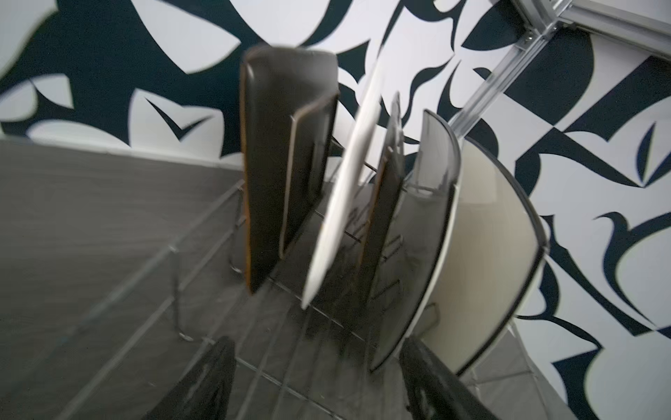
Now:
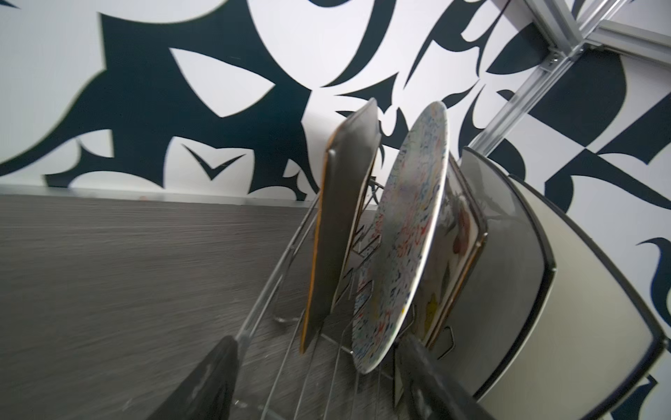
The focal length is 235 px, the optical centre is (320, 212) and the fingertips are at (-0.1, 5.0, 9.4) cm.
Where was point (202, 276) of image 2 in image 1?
[160, 225]
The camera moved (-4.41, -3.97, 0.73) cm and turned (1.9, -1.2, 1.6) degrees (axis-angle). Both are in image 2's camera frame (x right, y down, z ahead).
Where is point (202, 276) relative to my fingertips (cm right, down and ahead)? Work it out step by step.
Same point in image 1: (160, 225)
Lens distortion: small, but non-square pixels can throw off triangulation
Depth by eye: about 27.0 cm
Right of the camera: about -13.5 cm
Down from the camera: about 6.8 cm
Offset = (right, down, depth) - fingertips = (-13.5, 6.8, 27.0) - (-0.1, 5.0, 9.4) = (-13.4, 1.8, 17.6) cm
Between the fingers? no
